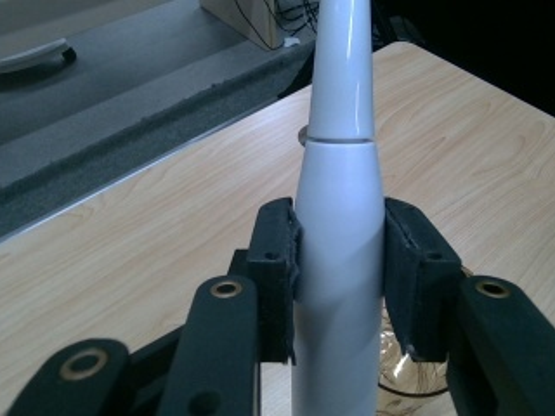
<question>I want to know how far the mug at column 410, row 371 is from the camera. Measure in cm. Digits only.</question>
<answer>28</answer>
<question>Tell me the distance from the viewpoint to the spot at pixel column 403, row 257. Measure in cm. Digits only.</question>
<answer>8</answer>
<question>Assess if the toothbrush at column 339, row 252 is at a larger distance from the camera than the spot at pixel column 465, row 323.</question>
<answer>Yes.</answer>
<question>How far is the mug at column 410, row 371 from the toothbrush at column 339, row 252, in cm? Digits only.</question>
<answer>24</answer>
<question>What's the z-distance of the spot at pixel column 78, row 267 from the camera, in cm? Digits only.</question>
<answer>36</answer>
